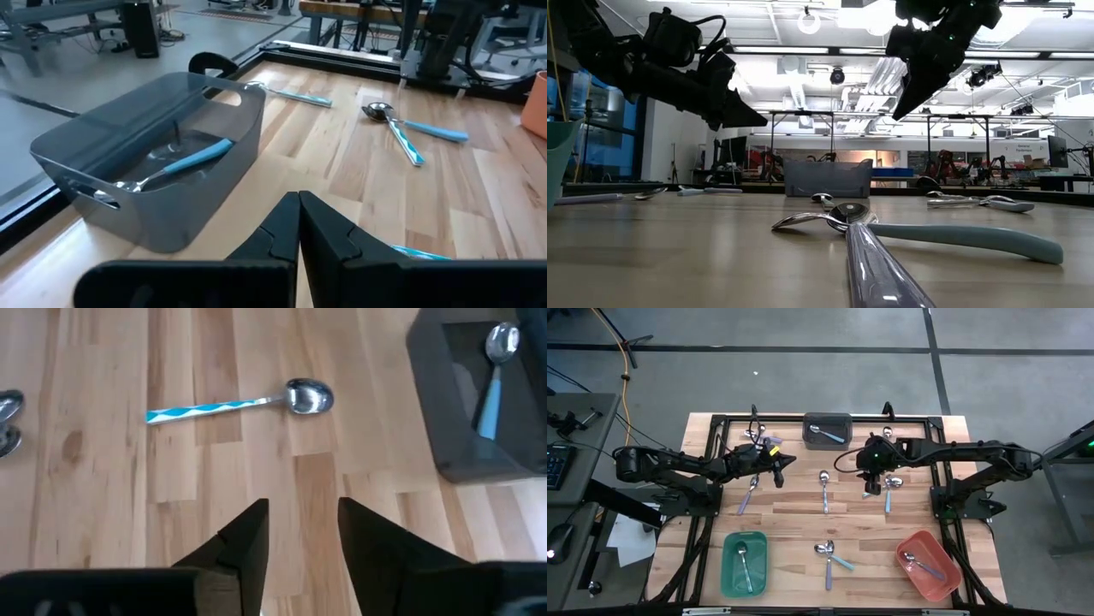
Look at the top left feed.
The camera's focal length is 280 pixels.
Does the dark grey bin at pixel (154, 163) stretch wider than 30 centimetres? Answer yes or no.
No.
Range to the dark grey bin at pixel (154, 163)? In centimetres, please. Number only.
32.9
